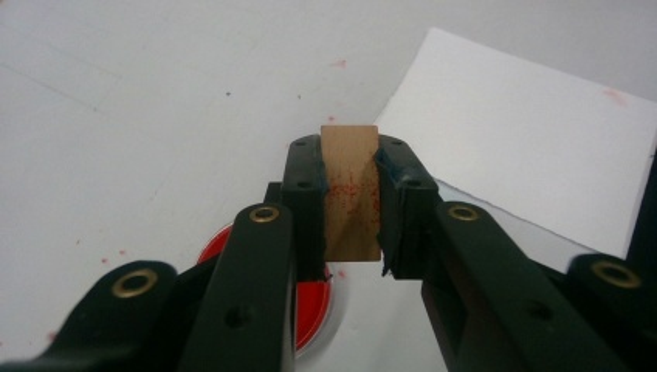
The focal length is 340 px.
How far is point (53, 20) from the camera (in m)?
0.276
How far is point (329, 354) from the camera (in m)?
0.178
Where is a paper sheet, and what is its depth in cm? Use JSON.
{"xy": [530, 135], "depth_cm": 20.4}
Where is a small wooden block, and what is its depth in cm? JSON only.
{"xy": [349, 141], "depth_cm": 10.2}
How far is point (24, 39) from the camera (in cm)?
27.3
